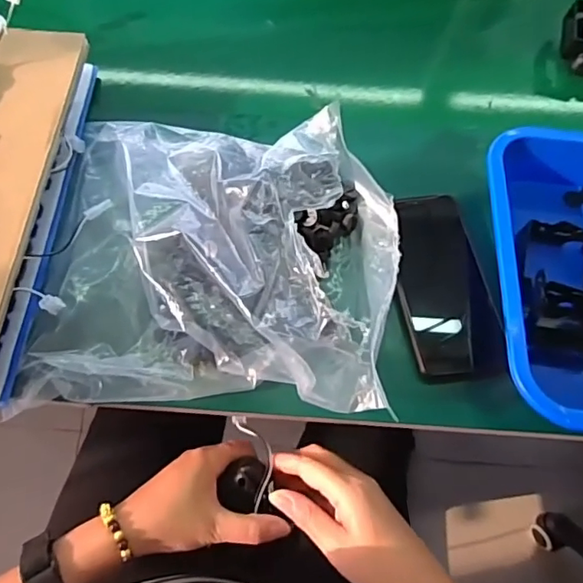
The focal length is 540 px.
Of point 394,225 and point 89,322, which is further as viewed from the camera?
point 394,225

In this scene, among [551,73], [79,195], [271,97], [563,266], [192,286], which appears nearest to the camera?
[192,286]

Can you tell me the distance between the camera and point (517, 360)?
1.373 ft

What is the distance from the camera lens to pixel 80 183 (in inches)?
18.19

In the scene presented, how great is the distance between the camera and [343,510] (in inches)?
15.97

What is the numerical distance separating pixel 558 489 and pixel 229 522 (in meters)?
0.964

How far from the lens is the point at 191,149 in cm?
48.5

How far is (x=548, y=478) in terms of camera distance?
116.9 cm

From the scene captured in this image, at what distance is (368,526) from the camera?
395 mm

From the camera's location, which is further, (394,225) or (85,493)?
(85,493)

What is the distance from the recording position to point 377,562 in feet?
1.279

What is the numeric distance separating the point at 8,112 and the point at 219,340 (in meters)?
0.271

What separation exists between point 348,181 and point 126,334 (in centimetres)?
24.4

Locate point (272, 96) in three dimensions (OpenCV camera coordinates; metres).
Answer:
(-0.023, -0.205, 0.559)

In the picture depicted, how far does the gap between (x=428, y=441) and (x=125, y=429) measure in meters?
0.782

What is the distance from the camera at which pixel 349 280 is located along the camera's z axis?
47.4 centimetres

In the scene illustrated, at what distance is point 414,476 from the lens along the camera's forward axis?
1181 millimetres

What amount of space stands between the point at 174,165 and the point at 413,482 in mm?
941

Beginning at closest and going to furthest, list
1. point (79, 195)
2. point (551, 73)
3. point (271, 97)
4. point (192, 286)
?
point (192, 286)
point (79, 195)
point (271, 97)
point (551, 73)

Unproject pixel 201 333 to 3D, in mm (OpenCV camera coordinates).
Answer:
(-69, 31, 392)

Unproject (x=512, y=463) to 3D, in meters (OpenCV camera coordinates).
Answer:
(0.439, 0.349, 1.180)

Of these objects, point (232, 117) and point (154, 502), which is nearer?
point (154, 502)

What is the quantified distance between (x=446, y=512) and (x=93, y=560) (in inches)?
37.22
